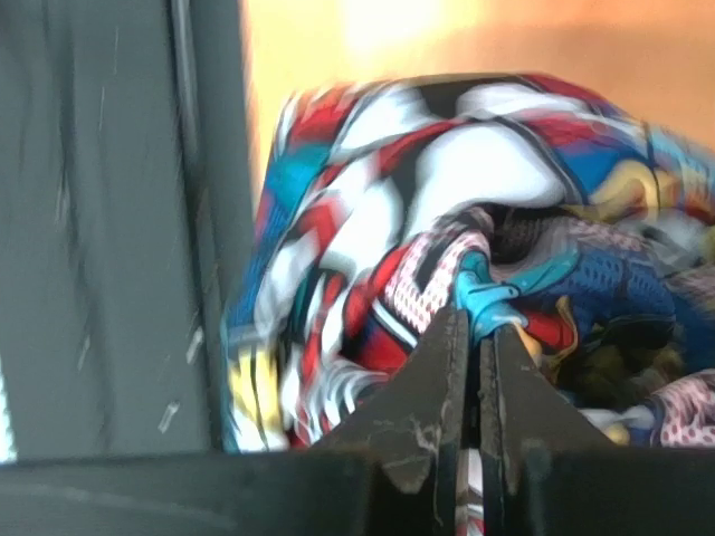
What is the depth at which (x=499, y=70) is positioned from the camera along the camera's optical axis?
321mm

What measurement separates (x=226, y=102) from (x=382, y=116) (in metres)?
0.16

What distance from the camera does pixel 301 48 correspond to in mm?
347

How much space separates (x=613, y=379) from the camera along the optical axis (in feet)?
0.68

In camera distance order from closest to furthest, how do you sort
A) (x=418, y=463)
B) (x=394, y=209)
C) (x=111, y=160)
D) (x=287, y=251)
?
(x=418, y=463)
(x=394, y=209)
(x=287, y=251)
(x=111, y=160)

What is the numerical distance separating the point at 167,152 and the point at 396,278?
0.732 ft

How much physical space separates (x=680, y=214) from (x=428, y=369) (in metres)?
0.18

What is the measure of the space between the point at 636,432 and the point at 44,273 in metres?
0.33

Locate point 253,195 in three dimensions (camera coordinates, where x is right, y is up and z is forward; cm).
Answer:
(-5.0, 3.6, 37.3)

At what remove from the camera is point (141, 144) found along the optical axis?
0.38 m

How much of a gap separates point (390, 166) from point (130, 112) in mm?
213

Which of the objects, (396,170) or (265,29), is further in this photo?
(265,29)

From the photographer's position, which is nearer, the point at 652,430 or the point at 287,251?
the point at 652,430

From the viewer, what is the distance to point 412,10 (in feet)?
1.08

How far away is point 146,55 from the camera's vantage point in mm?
369

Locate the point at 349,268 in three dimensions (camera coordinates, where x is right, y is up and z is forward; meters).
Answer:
(-0.001, 0.000, 0.205)

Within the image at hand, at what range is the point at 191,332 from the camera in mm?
395

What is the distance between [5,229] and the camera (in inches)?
16.08

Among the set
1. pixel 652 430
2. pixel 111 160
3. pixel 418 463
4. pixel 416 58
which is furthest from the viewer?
pixel 111 160

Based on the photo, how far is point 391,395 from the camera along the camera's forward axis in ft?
0.32

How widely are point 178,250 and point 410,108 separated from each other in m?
0.20

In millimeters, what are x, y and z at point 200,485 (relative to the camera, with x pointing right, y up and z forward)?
(-7, -10, 36)
